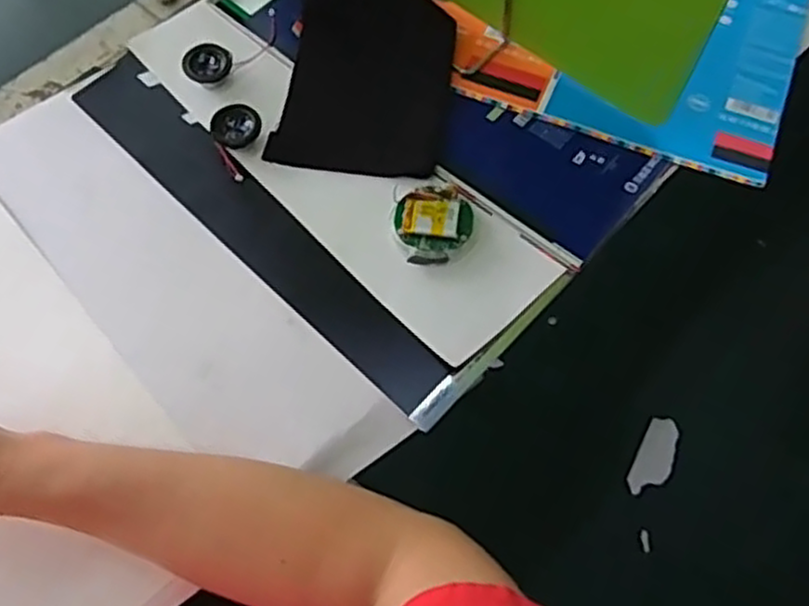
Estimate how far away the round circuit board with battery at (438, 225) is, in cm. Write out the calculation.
Edge pixels: (392, 224), (473, 224)
Physical size ≈ 5.5 cm
Apparent size = 473 - 392 = 81 px
Focal length ≈ 740 px
Depth = focal length × physical size / apparent size = 740 × 5.5 / 81 = 50.2 cm
